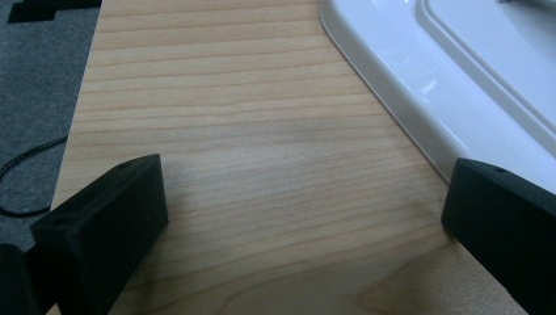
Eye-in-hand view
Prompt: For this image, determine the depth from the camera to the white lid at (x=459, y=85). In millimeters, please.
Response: roughly 114 mm

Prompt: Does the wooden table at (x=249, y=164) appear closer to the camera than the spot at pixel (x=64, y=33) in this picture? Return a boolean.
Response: true

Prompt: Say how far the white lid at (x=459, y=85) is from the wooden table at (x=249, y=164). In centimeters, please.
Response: roughly 9.0 cm

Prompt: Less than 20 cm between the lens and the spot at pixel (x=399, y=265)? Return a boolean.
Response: true

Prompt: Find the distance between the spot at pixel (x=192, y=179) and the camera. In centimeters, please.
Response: roughly 10.3 cm

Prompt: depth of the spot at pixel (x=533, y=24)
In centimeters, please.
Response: roughly 13.2 cm

